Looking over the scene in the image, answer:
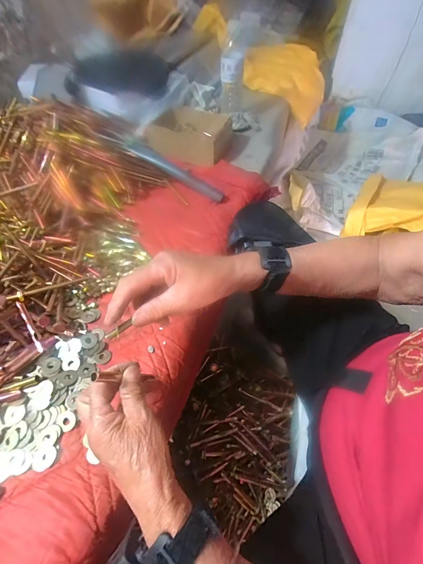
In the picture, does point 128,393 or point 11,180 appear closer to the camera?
point 128,393

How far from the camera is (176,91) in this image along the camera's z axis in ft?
2.490

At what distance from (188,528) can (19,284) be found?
38.7 cm

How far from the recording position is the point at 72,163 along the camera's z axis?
1.908 feet

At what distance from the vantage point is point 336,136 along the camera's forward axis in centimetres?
149.5

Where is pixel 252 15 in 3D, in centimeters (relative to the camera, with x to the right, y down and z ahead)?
(30.7, -201.6, 212.0)

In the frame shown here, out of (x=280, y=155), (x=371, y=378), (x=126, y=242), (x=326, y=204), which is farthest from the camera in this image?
(x=326, y=204)

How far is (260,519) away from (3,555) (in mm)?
429

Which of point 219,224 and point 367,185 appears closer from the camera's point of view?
point 219,224

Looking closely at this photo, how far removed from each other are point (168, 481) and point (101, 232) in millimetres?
437

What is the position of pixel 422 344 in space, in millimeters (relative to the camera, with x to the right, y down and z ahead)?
(186, 55, 247)

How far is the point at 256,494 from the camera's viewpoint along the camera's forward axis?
0.539 metres

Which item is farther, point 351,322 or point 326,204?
point 326,204

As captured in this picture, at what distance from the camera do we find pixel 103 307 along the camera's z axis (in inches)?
17.20

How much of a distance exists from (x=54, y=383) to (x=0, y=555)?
0.512ft

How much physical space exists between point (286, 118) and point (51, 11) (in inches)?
41.16

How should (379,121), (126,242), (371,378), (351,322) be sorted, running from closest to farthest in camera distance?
(371,378), (351,322), (126,242), (379,121)

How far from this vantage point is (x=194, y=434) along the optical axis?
1.905 feet

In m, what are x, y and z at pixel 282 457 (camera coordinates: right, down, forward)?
(0.149, 0.366, 0.585)

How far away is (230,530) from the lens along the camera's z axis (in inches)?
21.09

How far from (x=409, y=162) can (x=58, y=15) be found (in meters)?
1.666

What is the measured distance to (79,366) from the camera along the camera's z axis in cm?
37.2

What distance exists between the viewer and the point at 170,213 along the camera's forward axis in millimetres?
585
